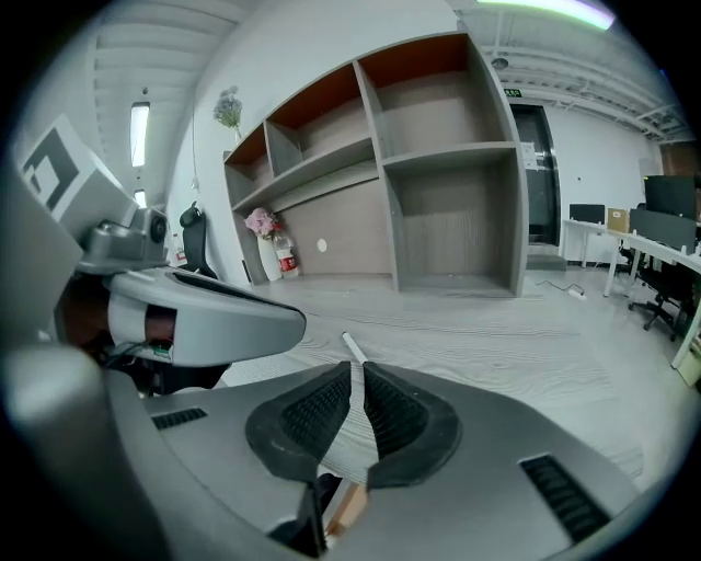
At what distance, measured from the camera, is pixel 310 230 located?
58.4 cm

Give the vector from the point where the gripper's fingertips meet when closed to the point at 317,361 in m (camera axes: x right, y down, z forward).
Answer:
(-0.042, 0.054, 0.100)

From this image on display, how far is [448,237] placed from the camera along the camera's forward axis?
0.379 metres

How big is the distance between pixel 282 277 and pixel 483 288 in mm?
710

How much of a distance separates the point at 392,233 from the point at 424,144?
0.853 feet

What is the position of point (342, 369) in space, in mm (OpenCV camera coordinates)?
(-7, 55, 96)

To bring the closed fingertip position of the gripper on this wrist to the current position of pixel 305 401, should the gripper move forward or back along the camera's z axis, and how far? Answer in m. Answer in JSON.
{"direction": "back", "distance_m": 0.050}

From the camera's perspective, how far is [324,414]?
2.68 inches

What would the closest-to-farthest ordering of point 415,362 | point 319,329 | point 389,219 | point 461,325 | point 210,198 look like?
point 415,362, point 461,325, point 319,329, point 389,219, point 210,198

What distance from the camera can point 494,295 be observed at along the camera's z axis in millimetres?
263

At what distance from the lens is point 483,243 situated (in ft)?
1.114

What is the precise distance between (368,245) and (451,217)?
0.246m

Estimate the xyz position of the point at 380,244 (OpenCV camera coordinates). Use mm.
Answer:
(80, -108, 479)

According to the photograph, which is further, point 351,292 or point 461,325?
point 351,292

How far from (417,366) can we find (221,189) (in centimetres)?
132.4

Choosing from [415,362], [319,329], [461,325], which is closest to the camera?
[415,362]

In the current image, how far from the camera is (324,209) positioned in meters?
0.524

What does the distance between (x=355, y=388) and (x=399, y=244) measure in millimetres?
292

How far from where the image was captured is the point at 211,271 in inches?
45.09

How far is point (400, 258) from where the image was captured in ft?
1.189

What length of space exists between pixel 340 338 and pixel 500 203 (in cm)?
44.7

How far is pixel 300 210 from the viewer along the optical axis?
57.0 cm

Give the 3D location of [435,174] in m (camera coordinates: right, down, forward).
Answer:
(0.199, -0.259, 0.338)

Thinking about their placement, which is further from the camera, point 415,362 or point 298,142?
point 298,142

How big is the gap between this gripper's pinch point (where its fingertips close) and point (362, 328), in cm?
15.8

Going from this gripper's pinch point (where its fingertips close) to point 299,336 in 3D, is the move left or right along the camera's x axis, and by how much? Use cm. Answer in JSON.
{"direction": "left", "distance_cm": 2.7}

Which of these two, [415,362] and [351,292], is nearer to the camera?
[415,362]
